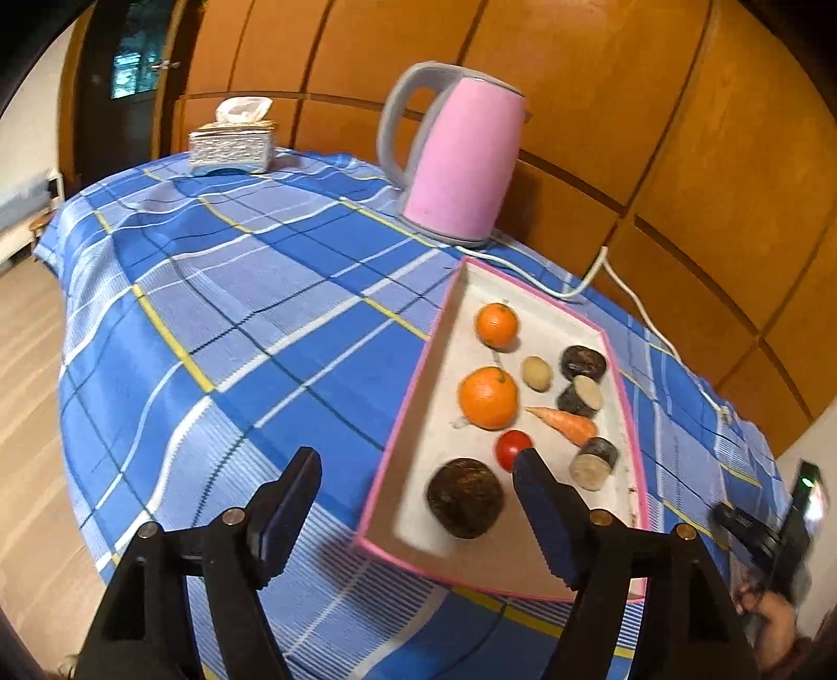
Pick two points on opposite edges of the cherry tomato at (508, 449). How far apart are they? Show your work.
Physical size ≈ 2.3 cm
Opposite edges: (498, 461), (523, 432)
Apparent size = √((523 - 498)² + (461 - 432)²) = 38 px
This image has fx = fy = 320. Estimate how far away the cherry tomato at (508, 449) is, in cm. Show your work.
Depth = focal length · physical size / apparent size = 320 · 2.3 / 38 = 19.4 cm
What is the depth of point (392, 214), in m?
0.433
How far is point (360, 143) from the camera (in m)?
0.583
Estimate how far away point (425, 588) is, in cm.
13.4
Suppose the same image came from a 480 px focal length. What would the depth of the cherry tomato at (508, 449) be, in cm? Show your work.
Depth = focal length · physical size / apparent size = 480 · 2.3 / 38 = 29.1 cm
